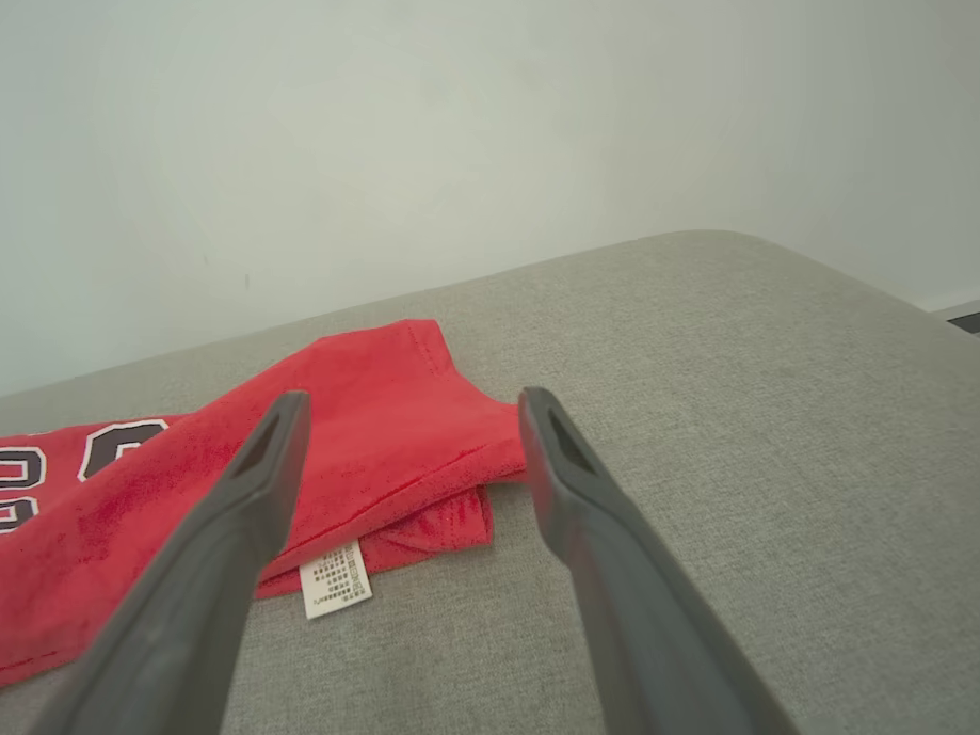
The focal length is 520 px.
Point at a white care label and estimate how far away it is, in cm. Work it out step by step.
Pixel: (335, 587)
Endpoints: (302, 590), (364, 569)
Apparent size = sqrt((364 - 302)**2 + (590 - 569)**2) = 65 px
Actual size ~ 2.7 cm
Depth = focal length * actual size / apparent size = 520 * 2.7 / 65 = 21.6 cm
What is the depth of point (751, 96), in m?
0.575
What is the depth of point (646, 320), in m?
0.340
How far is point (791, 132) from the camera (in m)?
0.601
